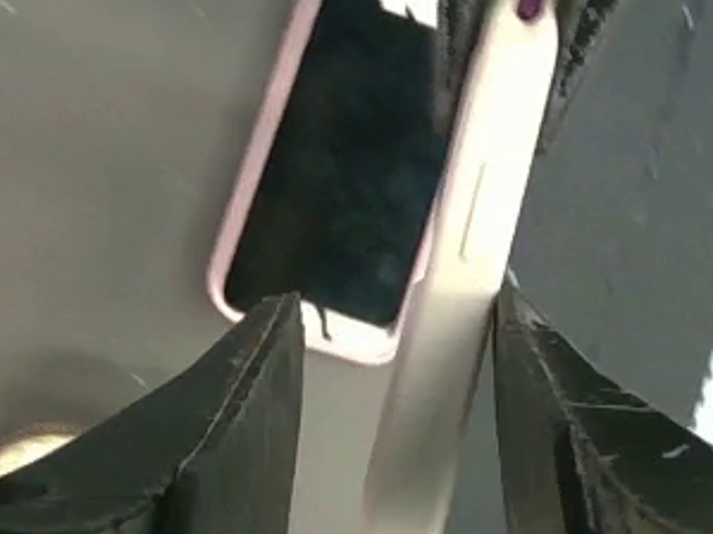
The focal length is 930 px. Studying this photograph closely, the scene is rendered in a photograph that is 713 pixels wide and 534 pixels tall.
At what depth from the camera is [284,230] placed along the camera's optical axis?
34.2cm

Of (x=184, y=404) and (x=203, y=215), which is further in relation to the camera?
(x=203, y=215)

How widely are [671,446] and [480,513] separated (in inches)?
11.60

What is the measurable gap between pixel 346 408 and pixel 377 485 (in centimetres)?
22.0

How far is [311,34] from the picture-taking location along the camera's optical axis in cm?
34.2

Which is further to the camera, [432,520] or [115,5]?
[115,5]

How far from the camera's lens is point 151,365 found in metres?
0.344

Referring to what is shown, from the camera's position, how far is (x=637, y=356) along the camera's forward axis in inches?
14.92

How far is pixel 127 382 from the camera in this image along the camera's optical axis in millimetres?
342

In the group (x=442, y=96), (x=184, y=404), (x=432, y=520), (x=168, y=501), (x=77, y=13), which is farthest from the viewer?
(x=77, y=13)

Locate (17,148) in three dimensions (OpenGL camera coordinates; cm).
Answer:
(-11.9, 4.2, -33.0)

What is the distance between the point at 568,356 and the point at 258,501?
41 mm

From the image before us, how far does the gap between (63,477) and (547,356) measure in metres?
0.059

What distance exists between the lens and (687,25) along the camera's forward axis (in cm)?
37.9

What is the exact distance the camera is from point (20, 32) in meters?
0.328

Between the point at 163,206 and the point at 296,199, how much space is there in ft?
0.159

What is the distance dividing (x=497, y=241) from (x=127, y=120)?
0.229 metres

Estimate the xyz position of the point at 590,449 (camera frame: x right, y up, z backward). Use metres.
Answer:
(0.021, -0.017, -0.086)

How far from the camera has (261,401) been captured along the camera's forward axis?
107mm

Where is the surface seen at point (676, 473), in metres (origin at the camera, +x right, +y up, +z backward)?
(0.027, -0.017, -0.079)

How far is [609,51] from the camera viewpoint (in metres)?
0.373

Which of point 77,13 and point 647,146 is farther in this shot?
point 647,146

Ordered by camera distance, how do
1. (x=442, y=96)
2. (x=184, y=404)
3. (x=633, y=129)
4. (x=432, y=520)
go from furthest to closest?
(x=633, y=129) → (x=442, y=96) → (x=432, y=520) → (x=184, y=404)
